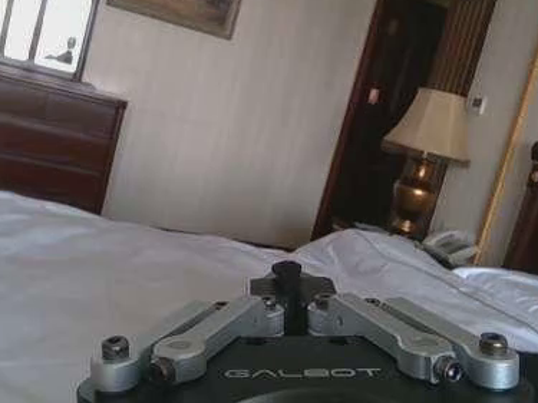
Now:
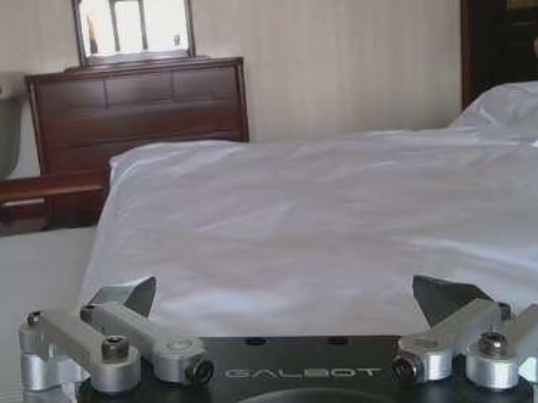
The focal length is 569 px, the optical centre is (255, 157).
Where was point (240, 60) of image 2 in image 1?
[123, 104]
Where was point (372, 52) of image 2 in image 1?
[254, 132]
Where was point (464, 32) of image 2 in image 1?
[340, 141]
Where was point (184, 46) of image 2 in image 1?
[73, 64]
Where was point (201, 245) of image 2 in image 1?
out of view
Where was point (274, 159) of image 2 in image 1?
[114, 263]
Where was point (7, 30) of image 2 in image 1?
out of view
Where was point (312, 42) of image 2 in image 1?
[200, 105]
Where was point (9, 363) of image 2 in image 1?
out of view
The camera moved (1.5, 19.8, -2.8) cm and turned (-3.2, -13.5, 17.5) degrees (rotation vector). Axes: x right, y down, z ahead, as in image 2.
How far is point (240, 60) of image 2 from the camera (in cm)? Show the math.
In image 1: (123, 104)
Lens distortion: small
Without the rotation = (123, 104) rotated by (3.2, 13.5, -17.5) degrees = (243, 95)
Disparity in y = 95 - 60 = 35 px
Pixels from centre = 95 - 157 = -62 px
Depth = (focal length * move down - pixels from centre * move ahead) / disparity = (569 * 19.8 - (-62) * (-2.8)) / 35 = (11266.2 - 173.6) / 35 = 11092.6 / 35 = 316.9 cm
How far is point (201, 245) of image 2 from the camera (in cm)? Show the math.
In image 1: out of view, so can't triangulate
Depth by eye ~ 79.3 cm
